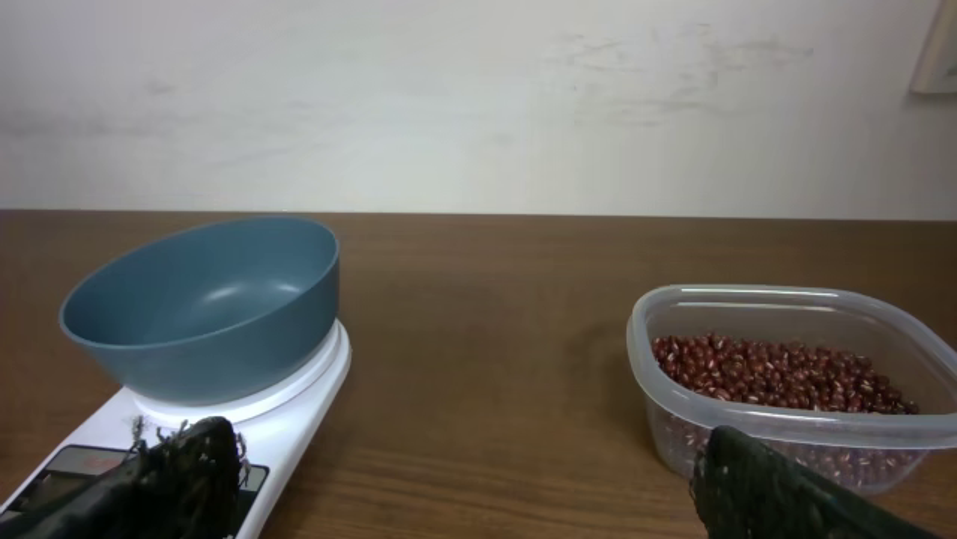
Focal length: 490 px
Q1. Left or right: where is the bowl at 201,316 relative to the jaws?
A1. left

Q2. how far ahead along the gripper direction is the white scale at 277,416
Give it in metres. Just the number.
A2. 0.168

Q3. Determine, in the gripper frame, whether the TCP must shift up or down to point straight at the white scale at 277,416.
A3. down

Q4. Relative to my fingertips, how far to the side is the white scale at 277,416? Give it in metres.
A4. 0.127 left

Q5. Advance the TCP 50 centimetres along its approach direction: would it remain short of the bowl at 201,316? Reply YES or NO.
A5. NO

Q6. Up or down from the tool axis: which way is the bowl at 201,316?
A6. down

